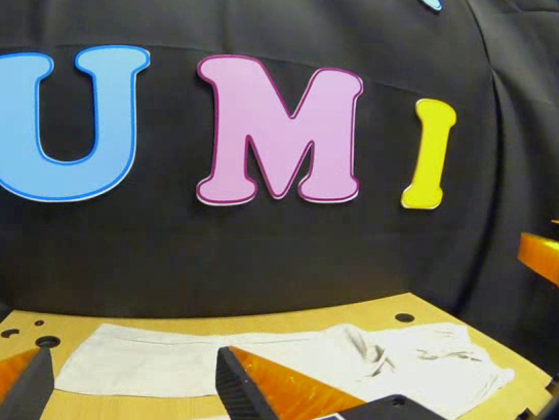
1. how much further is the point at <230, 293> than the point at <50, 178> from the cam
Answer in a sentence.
The camera's distance to the point at <230, 293> is greater than its distance to the point at <50, 178> by 22.6 centimeters.
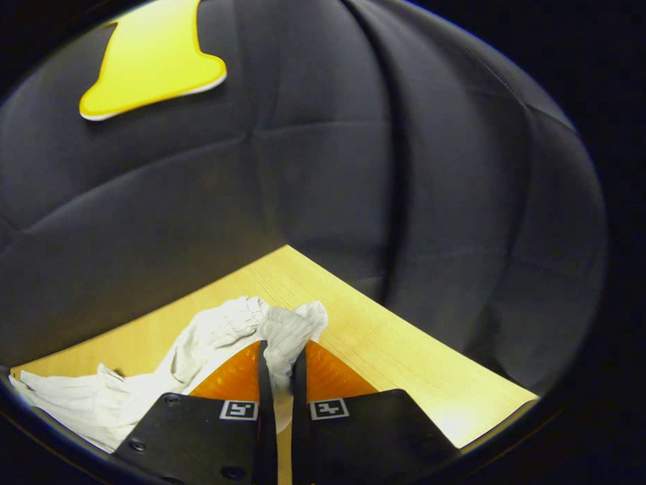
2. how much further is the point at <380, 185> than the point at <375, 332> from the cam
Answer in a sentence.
The camera's distance to the point at <380, 185> is greater than its distance to the point at <375, 332> by 18.0 centimeters.
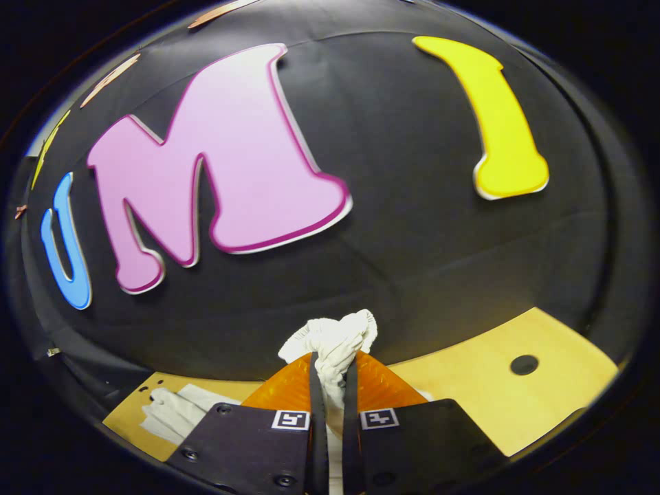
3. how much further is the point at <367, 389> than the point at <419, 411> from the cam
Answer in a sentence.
The camera's distance to the point at <367, 389> is greater than its distance to the point at <419, 411> by 2.6 centimeters.
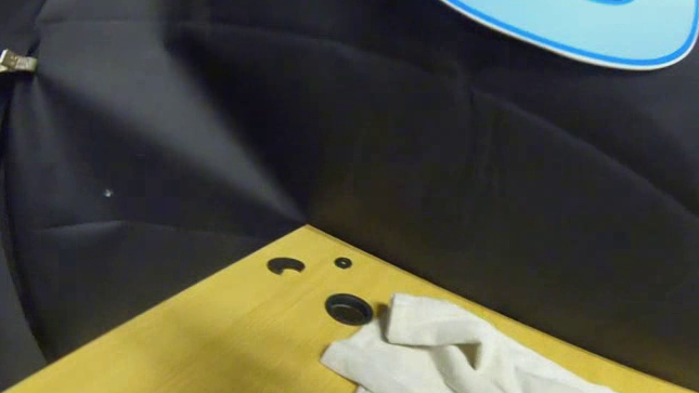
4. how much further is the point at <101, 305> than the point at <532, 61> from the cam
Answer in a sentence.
The camera's distance to the point at <101, 305> is greater than its distance to the point at <532, 61> by 17.6 centimeters.
